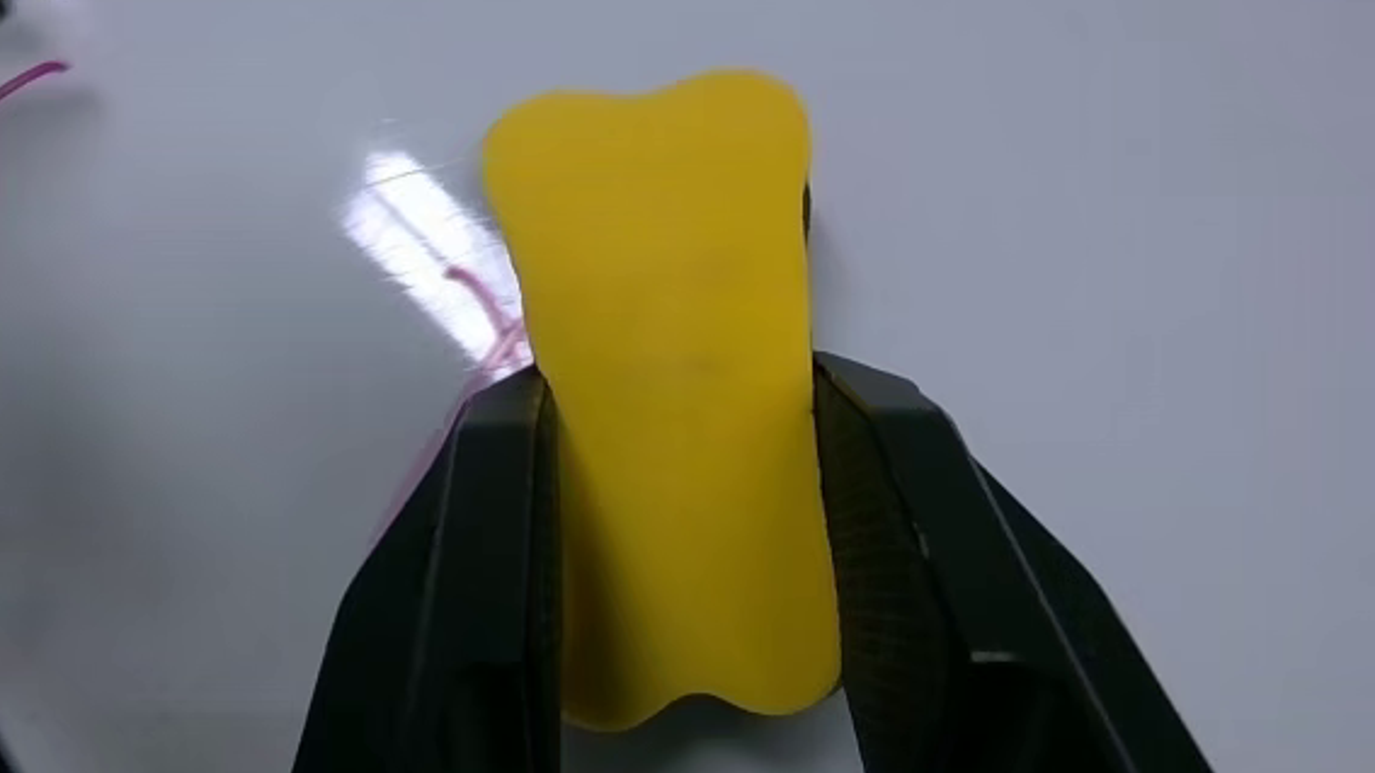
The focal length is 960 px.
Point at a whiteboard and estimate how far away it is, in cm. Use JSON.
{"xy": [149, 384], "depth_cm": 12.0}
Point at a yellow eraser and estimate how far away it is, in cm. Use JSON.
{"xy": [651, 209], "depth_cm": 10.0}
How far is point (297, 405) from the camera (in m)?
0.12
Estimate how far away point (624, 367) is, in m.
0.10
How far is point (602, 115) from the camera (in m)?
0.10
